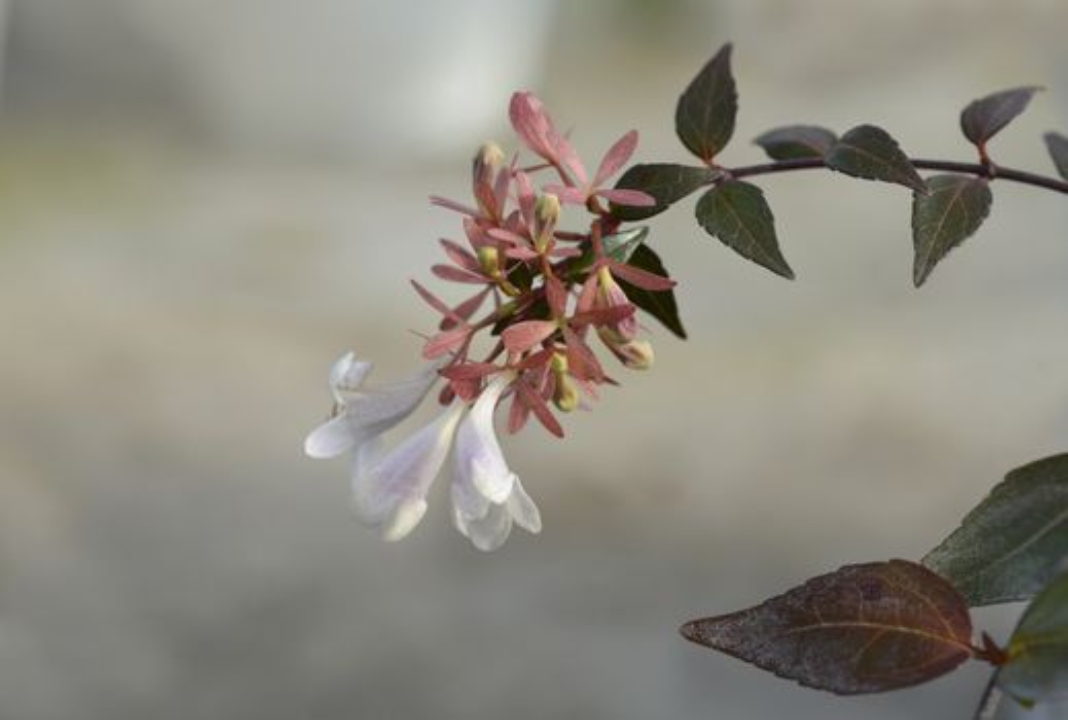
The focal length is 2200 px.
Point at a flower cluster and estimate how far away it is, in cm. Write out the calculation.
Pixel: (515, 328)
Edge pixels: (387, 537), (626, 134)
Size in pixels = sqrt((626 - 387)^2 + (537 - 134)^2) = 469 px
Physical size: about 5.7 cm
Depth = focal length * physical size / size in pixels = 2200 * 5.7 / 469 = 26.7 cm
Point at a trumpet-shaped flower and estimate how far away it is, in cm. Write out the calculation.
Pixel: (488, 480)
Edge pixels: (482, 391), (494, 548)
Size in pixels = sqrt((494 - 482)^2 + (548 - 391)^2) = 157 px
Physical size: about 1.9 cm
Depth = focal length * physical size / size in pixels = 2200 * 1.9 / 157 = 26.6 cm
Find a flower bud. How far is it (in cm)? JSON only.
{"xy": [486, 175], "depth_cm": 27.0}
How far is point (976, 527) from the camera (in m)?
0.248
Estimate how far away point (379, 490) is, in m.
0.270
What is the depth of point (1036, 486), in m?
0.246
